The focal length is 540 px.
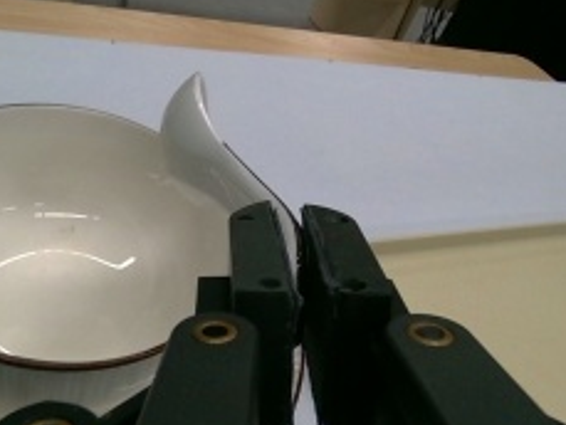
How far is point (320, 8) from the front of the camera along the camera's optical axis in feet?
6.95

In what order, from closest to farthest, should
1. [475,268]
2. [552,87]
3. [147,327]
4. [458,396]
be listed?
[458,396] < [147,327] < [475,268] < [552,87]

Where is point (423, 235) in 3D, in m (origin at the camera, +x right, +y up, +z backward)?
(0.082, -0.014, -0.326)

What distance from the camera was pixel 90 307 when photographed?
21.4 cm

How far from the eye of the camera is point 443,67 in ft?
2.11

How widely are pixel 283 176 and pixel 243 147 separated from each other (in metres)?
0.03

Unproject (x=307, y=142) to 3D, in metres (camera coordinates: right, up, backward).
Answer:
(0.016, 0.049, -0.385)

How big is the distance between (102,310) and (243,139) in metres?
0.18

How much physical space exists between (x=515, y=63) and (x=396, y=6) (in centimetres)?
134.7

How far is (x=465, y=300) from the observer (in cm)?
31.5

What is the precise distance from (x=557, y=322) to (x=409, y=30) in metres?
1.82

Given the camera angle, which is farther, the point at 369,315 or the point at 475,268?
the point at 475,268

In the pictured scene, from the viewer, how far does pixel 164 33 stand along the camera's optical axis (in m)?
0.47

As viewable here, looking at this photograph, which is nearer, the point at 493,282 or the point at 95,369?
the point at 95,369

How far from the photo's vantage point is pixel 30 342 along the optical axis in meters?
0.20

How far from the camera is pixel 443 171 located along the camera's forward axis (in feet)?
1.38

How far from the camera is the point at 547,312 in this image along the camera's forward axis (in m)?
0.33

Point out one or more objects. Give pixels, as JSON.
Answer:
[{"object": "spoon", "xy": [203, 149]}]
